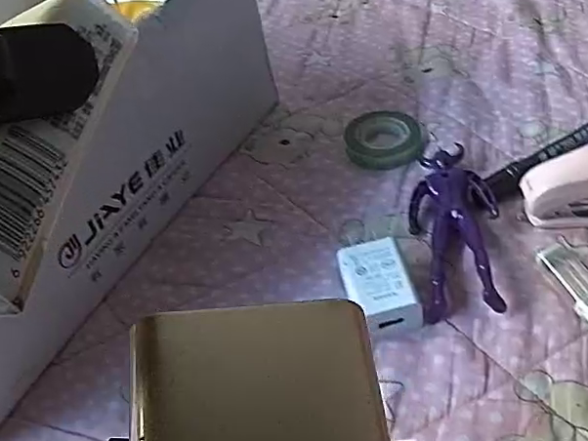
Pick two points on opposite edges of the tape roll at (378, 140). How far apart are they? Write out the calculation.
True size ≈ 4.9 cm
Edge pixels: (344, 140), (424, 140)
Size in pixels = 424 - 344 = 80 px
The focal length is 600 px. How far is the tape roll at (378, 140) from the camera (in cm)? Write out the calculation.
Distance = focal length * true size / size in pixels = 600 * 4.9 / 80 = 36.8 cm
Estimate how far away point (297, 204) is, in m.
0.343
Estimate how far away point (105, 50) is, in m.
0.124
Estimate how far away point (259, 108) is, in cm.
39.5
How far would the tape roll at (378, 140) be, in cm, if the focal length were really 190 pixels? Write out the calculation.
Distance = focal length * true size / size in pixels = 190 * 4.9 / 80 = 11.6 cm
